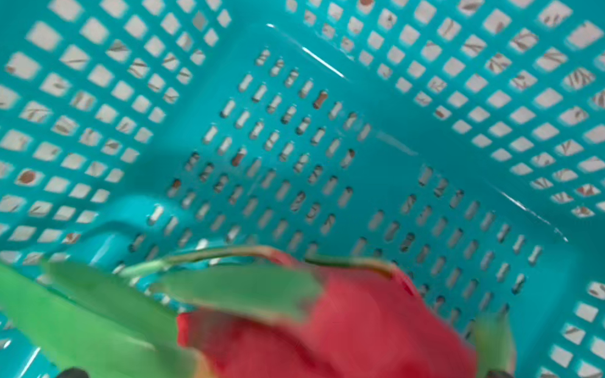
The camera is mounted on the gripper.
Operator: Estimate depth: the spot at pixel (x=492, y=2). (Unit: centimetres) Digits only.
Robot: 13.0
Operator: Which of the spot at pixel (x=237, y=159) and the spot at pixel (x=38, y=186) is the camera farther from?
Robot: spot at pixel (x=237, y=159)
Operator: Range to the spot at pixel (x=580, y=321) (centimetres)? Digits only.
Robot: 19.7
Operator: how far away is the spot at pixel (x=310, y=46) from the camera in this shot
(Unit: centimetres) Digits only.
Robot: 19.8
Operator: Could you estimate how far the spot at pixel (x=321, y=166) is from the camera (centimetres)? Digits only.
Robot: 20.3
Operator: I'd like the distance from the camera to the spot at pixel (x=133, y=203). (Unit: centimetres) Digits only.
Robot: 19.7
